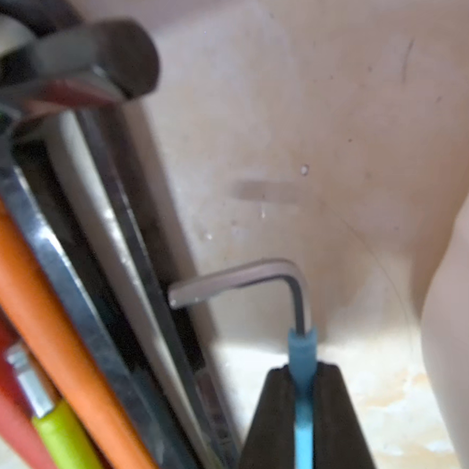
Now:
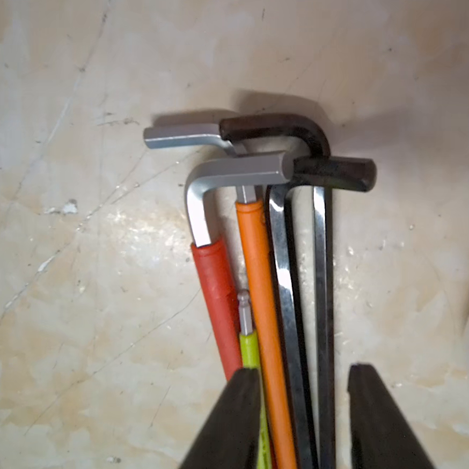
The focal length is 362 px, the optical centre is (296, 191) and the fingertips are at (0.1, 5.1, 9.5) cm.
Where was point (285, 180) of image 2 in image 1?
out of view
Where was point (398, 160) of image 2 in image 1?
[250, 42]
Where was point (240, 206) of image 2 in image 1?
out of view
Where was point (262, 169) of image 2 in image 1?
out of view
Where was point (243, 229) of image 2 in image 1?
out of view
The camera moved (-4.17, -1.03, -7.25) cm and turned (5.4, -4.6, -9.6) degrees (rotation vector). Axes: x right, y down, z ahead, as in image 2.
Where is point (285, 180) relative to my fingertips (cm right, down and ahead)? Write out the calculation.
Match in image 1: out of view, so can't triangulate
Depth by eye ≈ 12.7 cm
Right of the camera = (x - centre x) · depth / focal length = (285 - 296) · 12.7 / 362 = -0.4 cm
Down from the camera = (y - centre y) · depth / focal length = (180 - 191) · 12.7 / 362 = -0.4 cm
Offset = (right, down, depth) - fingertips = (-0.4, -0.4, 12.7) - (0.1, 5.1, 9.5) = (-0.5, -5.5, 3.2) cm
Is that point where the fingertips would close? no
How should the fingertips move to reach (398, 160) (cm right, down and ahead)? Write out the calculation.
Match in image 1: (250, 42)
Lens distortion: small
With the camera's turn undone = (250, 42) rotated by (-5.4, 4.6, 9.6) degrees = (302, 78)
Disparity in x = 302 - 398 = -96 px
Pixels from centre = 302 - 296 = 6 px
Depth = (focal length · move right - pixels from centre · move ahead) / disparity = (362 · (-4.17) - 6 · (-7.25)) / (-96) = (-1509.54 - (-43.5)) / (-96) = -1466.04 / (-96) = 15.3 cm
Right of the camera = (x - centre x) · depth / focal length = (398 - 296) · 15.3 / 362 = 4.3 cm
Down from the camera = (y - centre y) · depth / focal length = (160 - 191) · 15.3 / 362 = -1.3 cm
Offset = (right, down, depth) - fingertips = (4.3, -1.3, 15.3) - (0.1, 5.1, 9.5) = (4.2, -6.4, 5.8) cm
Is that point where the fingertips would close? no
